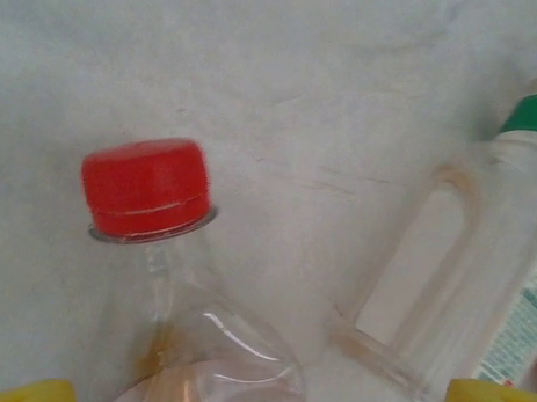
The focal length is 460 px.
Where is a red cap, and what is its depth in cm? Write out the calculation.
Pixel: (145, 188)
Edges: (86, 198), (207, 178)
Apparent size = √((207 - 86)² + (198 - 178)²) = 123 px
True size ≈ 2.8 cm
Depth = focal length × true size / apparent size = 460 × 2.8 / 123 = 10.5 cm
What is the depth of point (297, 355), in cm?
19.0
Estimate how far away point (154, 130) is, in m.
0.143
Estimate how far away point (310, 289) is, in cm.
18.6
